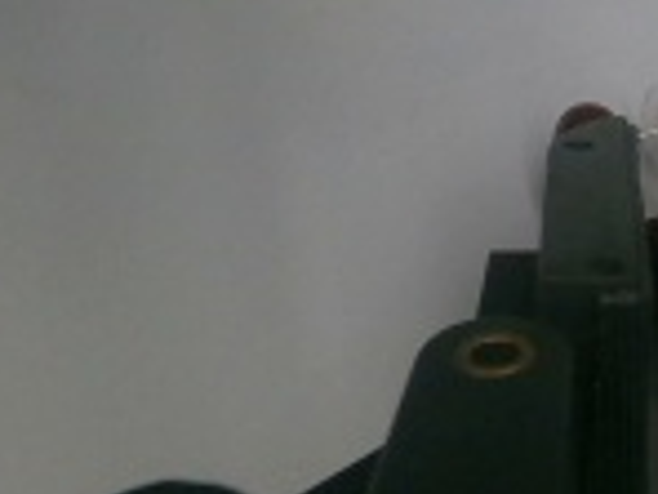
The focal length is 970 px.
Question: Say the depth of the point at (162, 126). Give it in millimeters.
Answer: I'd estimate 135 mm.

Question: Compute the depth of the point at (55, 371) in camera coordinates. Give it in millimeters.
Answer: Maybe 122 mm.

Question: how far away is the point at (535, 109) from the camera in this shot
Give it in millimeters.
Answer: Roughly 123 mm.

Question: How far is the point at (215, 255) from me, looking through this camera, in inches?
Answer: About 4.9 in.

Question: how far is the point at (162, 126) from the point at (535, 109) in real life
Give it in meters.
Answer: Close to 0.049 m.

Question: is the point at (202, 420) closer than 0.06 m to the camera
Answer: no

